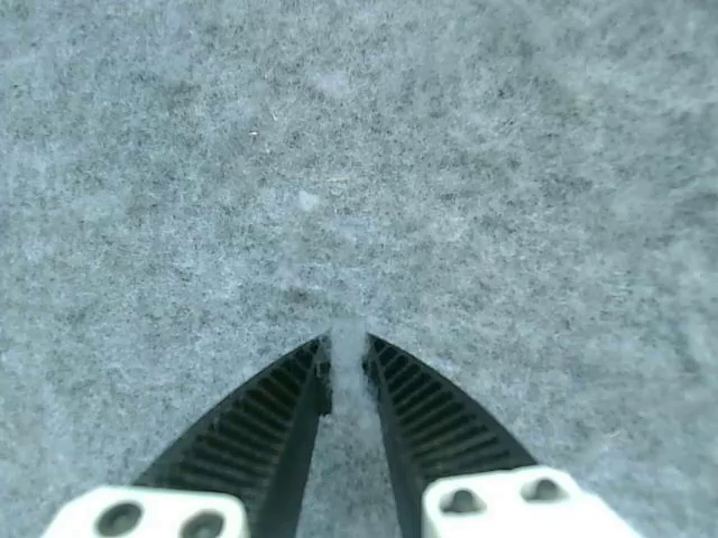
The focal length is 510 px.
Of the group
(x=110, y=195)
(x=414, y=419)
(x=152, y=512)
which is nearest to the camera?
(x=152, y=512)

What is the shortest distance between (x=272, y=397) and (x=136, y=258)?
0.236ft

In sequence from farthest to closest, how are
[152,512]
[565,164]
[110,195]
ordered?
1. [110,195]
2. [565,164]
3. [152,512]

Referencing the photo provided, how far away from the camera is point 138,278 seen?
150 mm

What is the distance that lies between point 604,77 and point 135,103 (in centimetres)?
12.9

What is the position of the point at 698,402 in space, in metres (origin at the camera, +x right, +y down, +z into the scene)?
(0.079, 0.031, 0.117)

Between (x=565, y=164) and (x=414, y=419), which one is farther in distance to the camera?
(x=565, y=164)

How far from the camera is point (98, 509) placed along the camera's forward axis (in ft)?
0.226

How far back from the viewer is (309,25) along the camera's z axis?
0.140 metres

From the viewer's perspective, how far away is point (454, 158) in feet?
0.429

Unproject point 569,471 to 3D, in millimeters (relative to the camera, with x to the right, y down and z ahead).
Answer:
(51, 49, 123)

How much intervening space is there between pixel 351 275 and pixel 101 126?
0.090m

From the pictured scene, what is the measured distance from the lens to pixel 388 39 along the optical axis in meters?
0.135

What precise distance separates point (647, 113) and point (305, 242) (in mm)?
90

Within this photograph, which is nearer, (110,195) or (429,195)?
(429,195)

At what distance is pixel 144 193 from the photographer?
150mm

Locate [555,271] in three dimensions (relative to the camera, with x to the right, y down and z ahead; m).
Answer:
(0.049, 0.001, 0.125)

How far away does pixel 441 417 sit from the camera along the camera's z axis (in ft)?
0.314

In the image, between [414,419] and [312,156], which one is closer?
[414,419]

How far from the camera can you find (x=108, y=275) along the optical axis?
15.2 centimetres

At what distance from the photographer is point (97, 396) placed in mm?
152

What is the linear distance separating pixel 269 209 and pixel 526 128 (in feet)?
0.232

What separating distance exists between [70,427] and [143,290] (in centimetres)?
4.8
